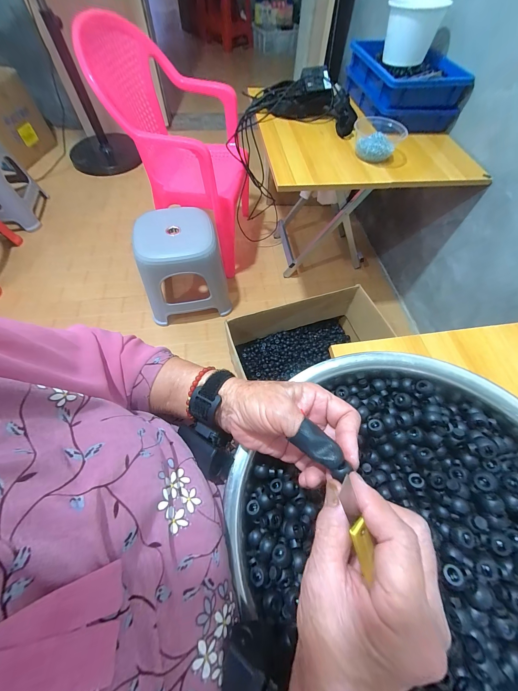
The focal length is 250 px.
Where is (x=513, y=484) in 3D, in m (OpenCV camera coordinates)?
(0.234, 0.127, 0.233)

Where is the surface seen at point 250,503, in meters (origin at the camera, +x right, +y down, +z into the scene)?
(-0.008, 0.162, 0.264)

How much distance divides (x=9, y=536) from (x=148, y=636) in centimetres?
10.9

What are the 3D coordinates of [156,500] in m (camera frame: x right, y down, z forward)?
(-0.081, 0.122, 0.204)

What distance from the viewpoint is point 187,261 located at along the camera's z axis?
31.15 inches

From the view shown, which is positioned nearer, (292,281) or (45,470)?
(45,470)

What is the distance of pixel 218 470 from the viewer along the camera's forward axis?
267 mm

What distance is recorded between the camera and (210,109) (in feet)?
5.88

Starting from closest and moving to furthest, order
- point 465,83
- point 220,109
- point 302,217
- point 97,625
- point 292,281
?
point 97,625 → point 465,83 → point 292,281 → point 302,217 → point 220,109

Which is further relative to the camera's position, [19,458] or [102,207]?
[102,207]

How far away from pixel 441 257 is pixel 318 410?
3.121ft

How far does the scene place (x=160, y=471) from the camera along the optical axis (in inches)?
8.66

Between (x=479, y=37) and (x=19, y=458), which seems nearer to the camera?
(x=19, y=458)

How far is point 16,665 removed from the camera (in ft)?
0.41

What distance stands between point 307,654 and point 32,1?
2.36m

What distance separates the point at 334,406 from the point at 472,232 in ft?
2.91

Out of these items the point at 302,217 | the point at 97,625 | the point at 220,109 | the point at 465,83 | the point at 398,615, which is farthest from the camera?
the point at 220,109

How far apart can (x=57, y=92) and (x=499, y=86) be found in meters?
2.19

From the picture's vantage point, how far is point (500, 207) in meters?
0.68

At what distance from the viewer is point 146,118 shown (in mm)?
902

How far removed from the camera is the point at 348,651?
139mm

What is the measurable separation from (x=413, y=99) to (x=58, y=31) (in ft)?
5.46

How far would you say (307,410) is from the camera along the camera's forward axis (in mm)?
240
